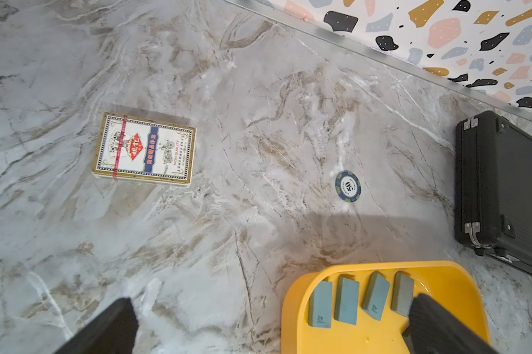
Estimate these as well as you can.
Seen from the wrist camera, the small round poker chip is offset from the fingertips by 10.1 centimetres right.
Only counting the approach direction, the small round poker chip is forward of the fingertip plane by 25.5 centimetres.
